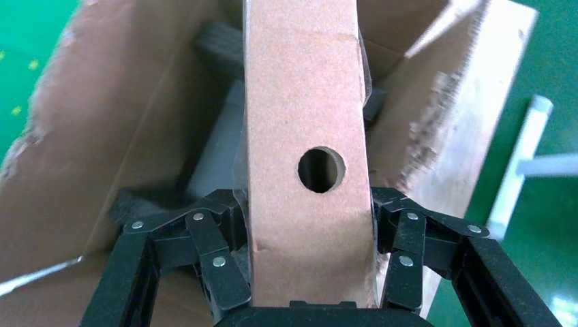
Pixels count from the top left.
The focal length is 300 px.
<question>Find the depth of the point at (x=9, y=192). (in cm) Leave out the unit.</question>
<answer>24.4</answer>
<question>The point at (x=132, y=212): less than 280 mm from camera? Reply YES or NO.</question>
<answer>NO.</answer>
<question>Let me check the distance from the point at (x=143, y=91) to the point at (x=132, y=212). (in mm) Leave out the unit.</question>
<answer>158</answer>
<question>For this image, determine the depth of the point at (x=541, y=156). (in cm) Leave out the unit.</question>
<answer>109.5</answer>
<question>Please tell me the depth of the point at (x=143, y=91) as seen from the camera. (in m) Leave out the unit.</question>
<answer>0.365</answer>
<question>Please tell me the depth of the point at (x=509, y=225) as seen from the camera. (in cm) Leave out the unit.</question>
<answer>111.1</answer>
